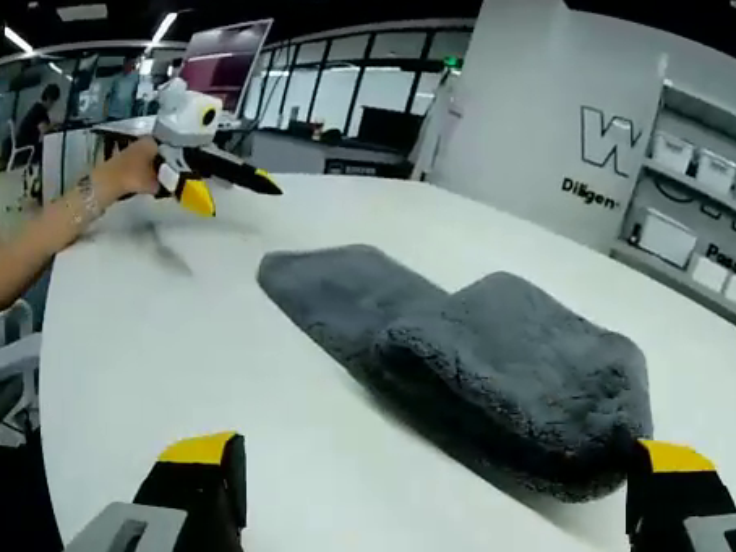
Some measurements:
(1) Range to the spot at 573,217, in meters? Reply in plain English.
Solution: The spot at 573,217 lies at roughly 2.326 meters from the camera.
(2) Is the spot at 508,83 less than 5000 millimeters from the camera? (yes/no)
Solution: yes
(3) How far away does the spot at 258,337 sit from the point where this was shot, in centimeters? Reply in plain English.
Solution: From where the picture was taken, the spot at 258,337 is about 25.5 centimeters away.
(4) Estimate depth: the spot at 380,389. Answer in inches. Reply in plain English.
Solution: From where the picture was taken, the spot at 380,389 is about 8.9 inches away.
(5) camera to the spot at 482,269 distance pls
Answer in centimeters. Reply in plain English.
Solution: Seen from the camera, the spot at 482,269 lies at a depth of 49.4 centimeters.
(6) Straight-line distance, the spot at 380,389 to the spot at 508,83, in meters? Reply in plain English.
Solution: The spot at 508,83 lies at a distance from the spot at 380,389 of about 2.968 meters.
